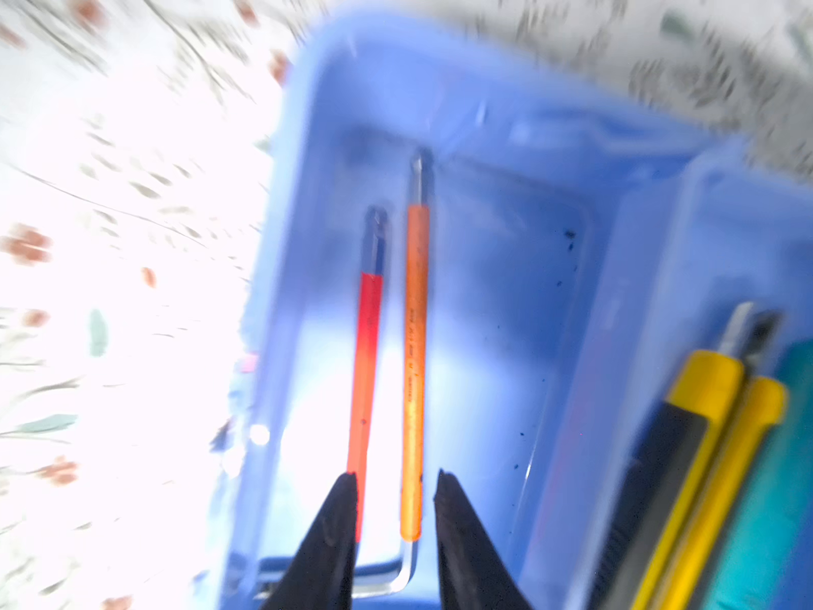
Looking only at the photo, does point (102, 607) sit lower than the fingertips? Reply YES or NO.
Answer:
YES
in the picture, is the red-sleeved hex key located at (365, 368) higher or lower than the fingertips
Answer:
higher
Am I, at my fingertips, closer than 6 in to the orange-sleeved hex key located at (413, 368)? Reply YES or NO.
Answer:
YES
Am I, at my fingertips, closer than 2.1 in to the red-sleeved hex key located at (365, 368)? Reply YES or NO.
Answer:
NO
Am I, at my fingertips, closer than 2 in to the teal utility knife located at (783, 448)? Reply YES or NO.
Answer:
NO
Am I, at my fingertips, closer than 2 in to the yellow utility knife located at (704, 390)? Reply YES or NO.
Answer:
NO
